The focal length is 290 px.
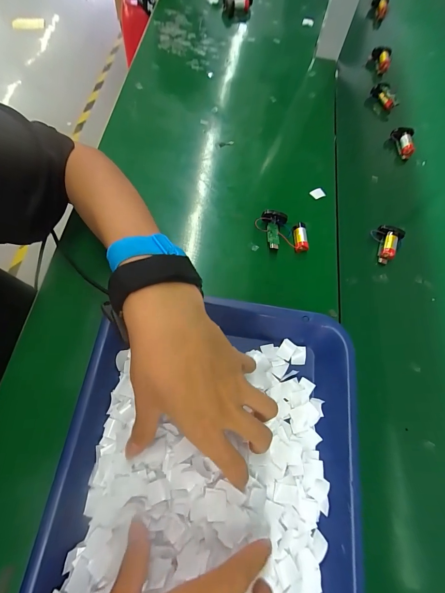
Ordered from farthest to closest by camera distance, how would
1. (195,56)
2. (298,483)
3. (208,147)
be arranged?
(195,56), (208,147), (298,483)

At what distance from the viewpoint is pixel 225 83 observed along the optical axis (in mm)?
456

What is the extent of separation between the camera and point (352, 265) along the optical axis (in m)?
0.701

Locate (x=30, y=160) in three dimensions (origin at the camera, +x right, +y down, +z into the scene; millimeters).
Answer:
(-152, -108, 227)

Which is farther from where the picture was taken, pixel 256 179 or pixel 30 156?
pixel 256 179

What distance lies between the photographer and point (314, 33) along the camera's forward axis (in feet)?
1.760

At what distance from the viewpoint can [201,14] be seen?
547mm

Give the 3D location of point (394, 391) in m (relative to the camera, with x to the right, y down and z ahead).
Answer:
(0.441, 0.243, 0.734)

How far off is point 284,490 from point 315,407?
79 mm

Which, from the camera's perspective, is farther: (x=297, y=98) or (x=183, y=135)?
(x=297, y=98)

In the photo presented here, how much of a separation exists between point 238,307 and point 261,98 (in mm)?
377

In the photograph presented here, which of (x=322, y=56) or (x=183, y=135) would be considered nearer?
(x=183, y=135)

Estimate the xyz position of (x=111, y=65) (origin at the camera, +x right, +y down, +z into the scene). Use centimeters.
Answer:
(-64.6, -135.0, 167.3)

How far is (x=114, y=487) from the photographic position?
0.241 meters

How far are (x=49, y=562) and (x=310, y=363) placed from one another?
10.92 inches

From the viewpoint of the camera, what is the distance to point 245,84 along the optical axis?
0.471 metres

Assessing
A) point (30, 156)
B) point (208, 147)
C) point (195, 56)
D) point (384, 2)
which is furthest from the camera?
point (384, 2)

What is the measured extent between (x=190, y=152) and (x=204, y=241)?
14.3 centimetres

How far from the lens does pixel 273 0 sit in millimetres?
597

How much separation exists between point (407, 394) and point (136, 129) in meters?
0.824

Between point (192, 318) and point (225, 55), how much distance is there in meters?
0.527

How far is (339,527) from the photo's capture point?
24.1 centimetres

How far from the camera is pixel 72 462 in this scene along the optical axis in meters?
0.240
